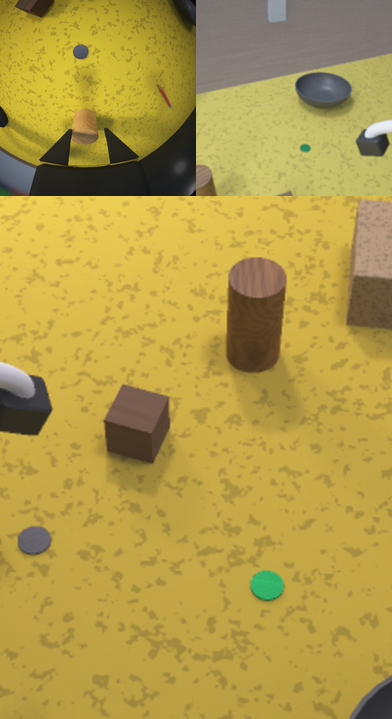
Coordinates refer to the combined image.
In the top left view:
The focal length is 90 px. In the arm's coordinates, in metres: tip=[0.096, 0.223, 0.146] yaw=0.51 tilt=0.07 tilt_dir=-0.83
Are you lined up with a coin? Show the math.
Coin: at (80, 51)
Going straight down, the gripper lands at: (87, 111)
Gap right in the image ≈ -0.007 m
Gap up in the image ≈ 0.108 m
Image right, in the arm's axes = (cos(yaw), sin(yaw)) = (cos(0.51), sin(0.51)) = (0.873, 0.488)
Image up, in the arm's axes = (-sin(yaw), cos(yaw)) = (-0.488, 0.873)
Move = gap right × image right + gap up × image up = -0.007 × (0.873, 0.488) + 0.108 × (-0.488, 0.873) = (-0.059, 0.091) m
Target = tip + move = (0.096, 0.223) + (-0.059, 0.091) = (0.037, 0.314) m
Distance to move = √((-0.059)² + 0.091²) = 0.108 m
Lined up (within 0.02 m)? 0.108 ≥ 0.02, so no
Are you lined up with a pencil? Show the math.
Pencil: at (165, 96)
Going straight down, the gripper lands at: (87, 111)
Gap right in the image ≈ 0.186 m
Gap up in the image ≈ 0.029 m
Image right, in the arm's axes = (cos(yaw), sin(yaw)) = (cos(0.51), sin(0.51)) = (0.873, 0.488)
Image up, in the arm's axes = (-sin(yaw), cos(yaw)) = (-0.488, 0.873)
Move = gap right × image right + gap up × image up = 0.186 × (0.873, 0.488) + 0.029 × (-0.488, 0.873) = (0.148, 0.116) m
Target = tip + move = (0.096, 0.223) + (0.148, 0.116) = (0.244, 0.339) m
Distance to move = √(0.148² + 0.116²) = 0.188 m
Lined up (within 0.02 m)? 0.188 ≥ 0.02, so no
